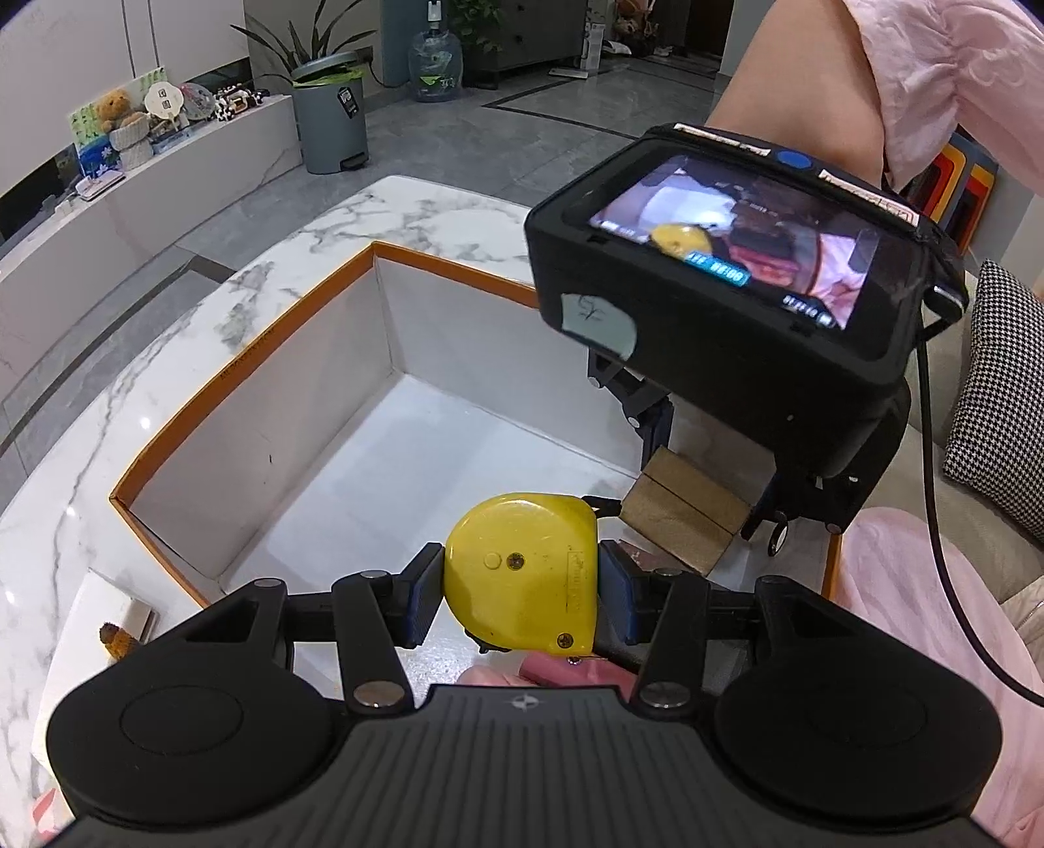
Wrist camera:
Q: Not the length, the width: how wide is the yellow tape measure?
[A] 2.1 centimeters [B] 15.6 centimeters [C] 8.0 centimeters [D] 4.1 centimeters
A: [D] 4.1 centimeters
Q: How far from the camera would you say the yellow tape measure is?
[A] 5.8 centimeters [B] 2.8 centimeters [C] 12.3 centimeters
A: [C] 12.3 centimeters
